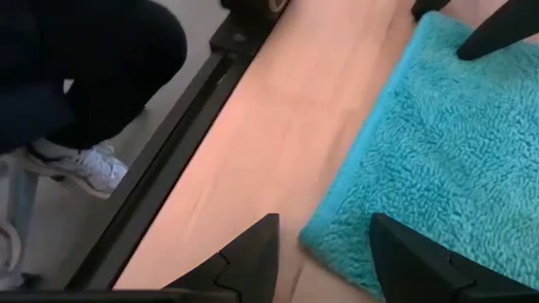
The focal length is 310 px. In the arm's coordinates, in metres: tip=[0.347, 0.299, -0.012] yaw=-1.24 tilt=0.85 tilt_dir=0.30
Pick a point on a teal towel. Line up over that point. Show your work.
Teal towel: at (476, 160)
Going straight down, the gripper lands at: (330, 227)
Gap right in the picture: about 0.063 m
Gap up in the picture: about 0.030 m
Picture right, in the arm's axes = (cos(yaw), sin(yaw)) = (cos(-1.24), sin(-1.24)) = (0.325, -0.946)
Picture up, in the arm's axes = (-sin(yaw), cos(yaw)) = (0.946, 0.325)
Move = gap right * picture right + gap up * picture up = 0.063 * (0.325, -0.946) + 0.030 * (0.946, 0.325) = (0.049, -0.050) m
New position = tip + move = (0.347, 0.299) + (0.049, -0.050) = (0.396, 0.249) m
Distance to move = sqrt(0.049^2 + (-0.050)^2) = 0.070 m
Lined up before the move (within 0.02 m)? 0.070 >= 0.02, so no
